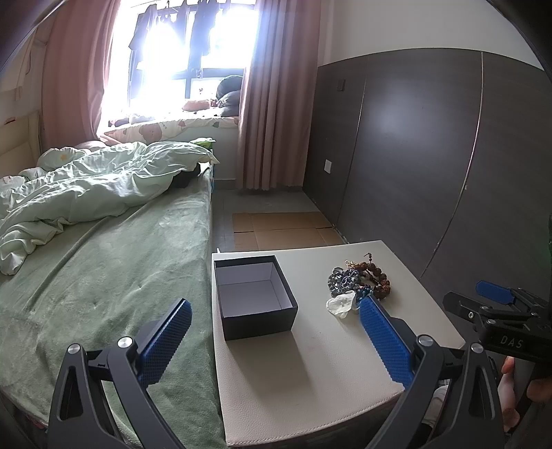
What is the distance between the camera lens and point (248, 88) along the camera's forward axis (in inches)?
50.20

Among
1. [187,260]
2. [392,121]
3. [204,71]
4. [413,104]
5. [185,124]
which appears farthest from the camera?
[204,71]

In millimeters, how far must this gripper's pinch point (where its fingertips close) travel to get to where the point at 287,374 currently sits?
186

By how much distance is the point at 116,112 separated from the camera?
1.619 m

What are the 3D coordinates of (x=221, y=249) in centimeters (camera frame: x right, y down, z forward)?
(-30.3, 7.4, 115.2)

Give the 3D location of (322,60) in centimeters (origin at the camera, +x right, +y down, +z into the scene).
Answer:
(38.7, -147.1, 129.6)

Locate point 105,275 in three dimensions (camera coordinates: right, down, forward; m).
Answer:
(-0.354, 0.080, 0.329)

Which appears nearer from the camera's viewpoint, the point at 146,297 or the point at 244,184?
the point at 146,297

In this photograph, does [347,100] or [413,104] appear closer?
[413,104]

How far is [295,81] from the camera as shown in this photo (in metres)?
1.341

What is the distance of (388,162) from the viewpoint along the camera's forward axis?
88.4 centimetres

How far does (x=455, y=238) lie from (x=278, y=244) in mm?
935

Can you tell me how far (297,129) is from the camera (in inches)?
61.29

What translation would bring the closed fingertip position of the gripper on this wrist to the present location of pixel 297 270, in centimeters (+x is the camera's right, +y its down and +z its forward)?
(4.2, 3.3, 29.3)

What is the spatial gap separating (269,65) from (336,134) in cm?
74.2

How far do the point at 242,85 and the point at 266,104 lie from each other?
0.835 ft

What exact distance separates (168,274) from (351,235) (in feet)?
3.688

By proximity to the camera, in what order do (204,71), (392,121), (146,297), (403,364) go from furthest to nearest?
(204,71) > (392,121) > (146,297) > (403,364)

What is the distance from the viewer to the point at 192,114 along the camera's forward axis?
1.700 m

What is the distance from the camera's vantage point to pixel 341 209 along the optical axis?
1357 mm

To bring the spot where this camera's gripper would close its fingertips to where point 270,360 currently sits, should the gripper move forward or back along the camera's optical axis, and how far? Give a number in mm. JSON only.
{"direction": "forward", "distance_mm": 128}

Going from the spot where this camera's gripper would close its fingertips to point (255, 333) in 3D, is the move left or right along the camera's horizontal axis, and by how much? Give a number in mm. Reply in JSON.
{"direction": "left", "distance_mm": 30}

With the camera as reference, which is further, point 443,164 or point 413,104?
point 413,104

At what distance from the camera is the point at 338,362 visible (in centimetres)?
25.9

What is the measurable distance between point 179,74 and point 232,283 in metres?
2.678

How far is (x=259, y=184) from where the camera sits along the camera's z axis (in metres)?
1.743

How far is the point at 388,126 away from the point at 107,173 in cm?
141.3
